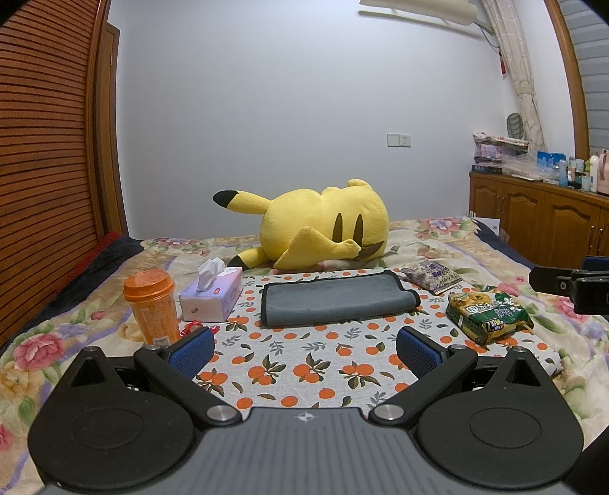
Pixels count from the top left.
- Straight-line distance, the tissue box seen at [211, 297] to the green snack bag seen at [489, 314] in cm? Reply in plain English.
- The distance is about 49.9 cm.
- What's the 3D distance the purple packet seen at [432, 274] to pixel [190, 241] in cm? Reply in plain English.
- I'd say 89.8 cm.
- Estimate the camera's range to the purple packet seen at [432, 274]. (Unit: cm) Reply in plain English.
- I'd say 61.3 cm.
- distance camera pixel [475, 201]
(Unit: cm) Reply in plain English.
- 181.5 cm or so.
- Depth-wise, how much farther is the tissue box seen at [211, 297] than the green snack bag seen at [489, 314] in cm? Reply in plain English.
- It's 9.0 cm farther away.
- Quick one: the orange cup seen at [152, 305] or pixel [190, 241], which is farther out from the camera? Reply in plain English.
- The more distant is pixel [190, 241].
